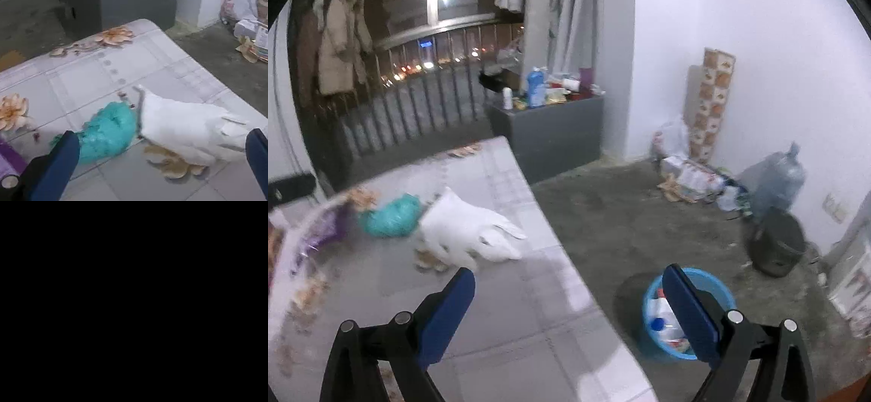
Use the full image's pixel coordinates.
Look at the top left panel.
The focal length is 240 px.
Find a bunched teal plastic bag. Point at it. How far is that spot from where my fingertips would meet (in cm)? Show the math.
Where the fingertips would meet: pixel (163, 133), depth ≈ 13.1 cm
Bunched teal plastic bag: pixel (104, 131), depth ≈ 26.9 cm
Forward = object depth - fingertip depth = 26.9 - 13.1 = 13.8 cm
Right of the fingertips ≈ -7.0 cm
Down from the fingertips ≈ 3.6 cm
Distance = √(forward² + right² + down²) = √(13.8² + (-7.0)² + 3.6²) = 15.9 cm
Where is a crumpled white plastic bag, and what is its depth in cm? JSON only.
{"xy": [186, 131], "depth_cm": 32.8}
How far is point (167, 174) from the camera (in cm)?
27.7
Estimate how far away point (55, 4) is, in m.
1.718
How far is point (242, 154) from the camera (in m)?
0.304
